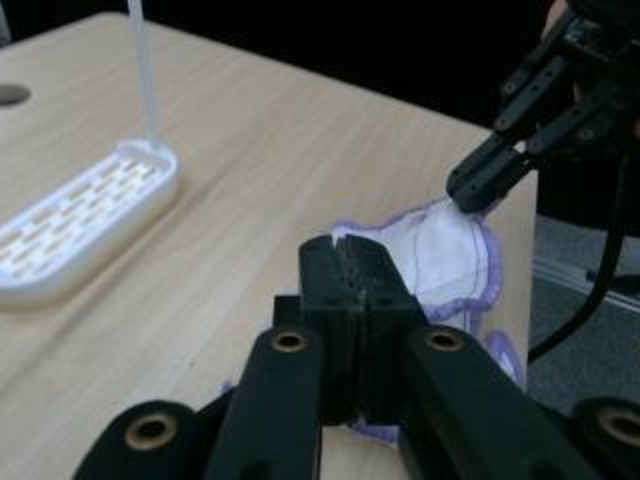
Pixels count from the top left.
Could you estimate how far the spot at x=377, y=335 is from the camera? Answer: 7.8 cm
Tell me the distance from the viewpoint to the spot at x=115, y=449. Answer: 5.2 cm
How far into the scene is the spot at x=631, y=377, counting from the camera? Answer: 101.2 cm
